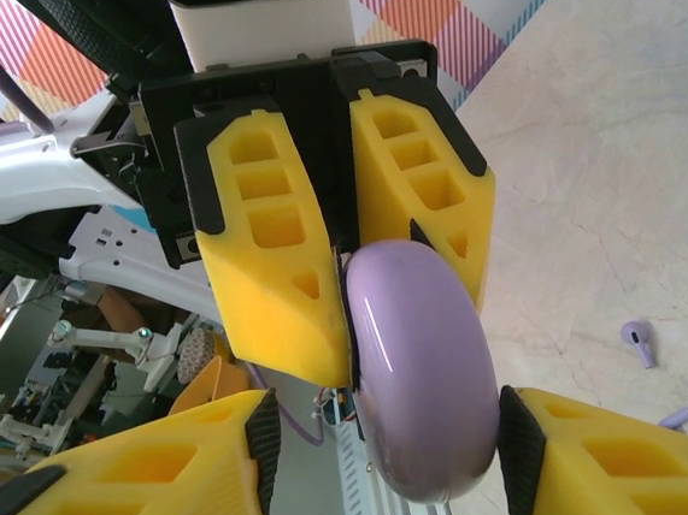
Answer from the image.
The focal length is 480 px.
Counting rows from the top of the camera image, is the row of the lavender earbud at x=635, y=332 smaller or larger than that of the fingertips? Smaller
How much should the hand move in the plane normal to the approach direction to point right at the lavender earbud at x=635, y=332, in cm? Right: 16.7 centimetres, down: 12.4 centimetres
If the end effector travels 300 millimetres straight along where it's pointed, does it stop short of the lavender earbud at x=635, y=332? No
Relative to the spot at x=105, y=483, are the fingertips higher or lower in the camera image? Higher
